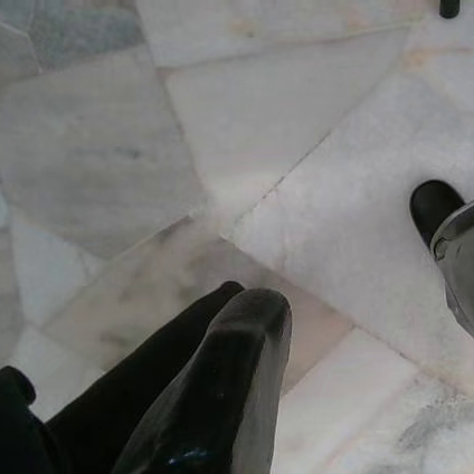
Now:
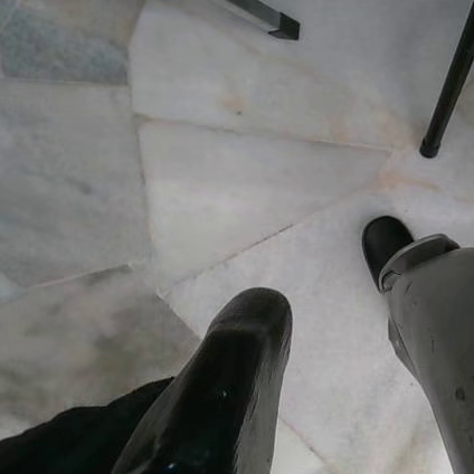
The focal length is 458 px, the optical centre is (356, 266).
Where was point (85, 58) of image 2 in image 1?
[102, 29]
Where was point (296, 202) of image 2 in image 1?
[328, 108]
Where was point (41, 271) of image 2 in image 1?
[118, 241]
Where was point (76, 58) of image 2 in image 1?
[95, 32]
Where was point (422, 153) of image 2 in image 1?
[443, 16]
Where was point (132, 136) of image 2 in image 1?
[161, 91]
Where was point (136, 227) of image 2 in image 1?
[187, 177]
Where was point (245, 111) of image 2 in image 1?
[256, 31]
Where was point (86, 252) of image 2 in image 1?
[150, 213]
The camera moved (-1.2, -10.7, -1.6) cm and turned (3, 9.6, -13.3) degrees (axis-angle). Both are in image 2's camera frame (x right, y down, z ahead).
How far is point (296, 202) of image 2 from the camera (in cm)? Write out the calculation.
Match in image 1: (328, 108)
Lens distortion: small
Without the rotation = (328, 108) rotated by (-3, -9.6, 13.3) degrees = (286, 121)
Disparity in y = 121 - 202 = -81 px
Pixels from centre = 121 - 266 = -145 px
Depth = (focal length * move down - pixels from centre * move ahead) / disparity = (458 * (-10.7) - (-145) * (-1.6)) / (-81) = (-4900.6 - 232) / (-81) = -5132.6 / (-81) = 63.4 cm
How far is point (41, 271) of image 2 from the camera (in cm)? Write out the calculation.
Match in image 1: (118, 241)
Lens distortion: small
Without the rotation = (118, 241) rotated by (-3, -9.6, 13.3) degrees = (24, 194)
Disparity in y = 194 - 271 = -77 px
Pixels from centre = 194 - 266 = -72 px
Depth = (focal length * move down - pixels from centre * move ahead) / disparity = (458 * (-10.7) - (-72) * (-1.6)) / (-77) = (-4900.6 - 115.2) / (-77) = -5015.8 / (-77) = 65.1 cm
